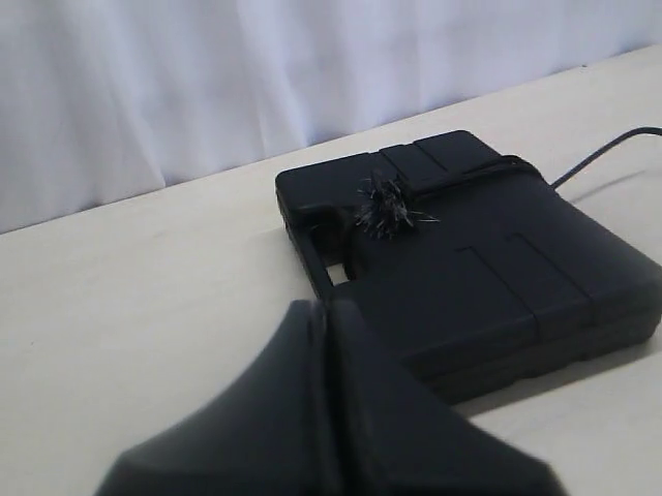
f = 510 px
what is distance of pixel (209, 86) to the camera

62.3 centimeters

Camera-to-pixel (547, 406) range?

31.4 centimeters

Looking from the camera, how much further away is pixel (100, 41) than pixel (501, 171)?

11.2 centimeters

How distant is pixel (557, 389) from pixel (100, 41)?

53.9 centimeters

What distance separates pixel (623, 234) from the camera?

44.7 centimeters

